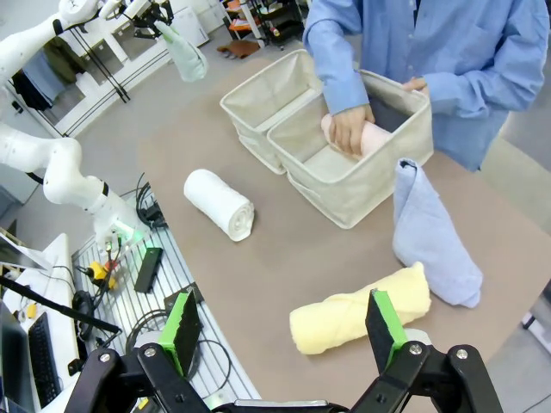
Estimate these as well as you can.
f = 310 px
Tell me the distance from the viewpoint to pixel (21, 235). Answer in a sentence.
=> The distance between the lens and pixel (21, 235) is 2957 mm.
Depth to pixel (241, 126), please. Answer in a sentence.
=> The scene depth at pixel (241, 126) is 717 mm.
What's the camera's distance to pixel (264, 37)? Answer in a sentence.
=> The estimated depth of pixel (264, 37) from the camera is 2984 mm.
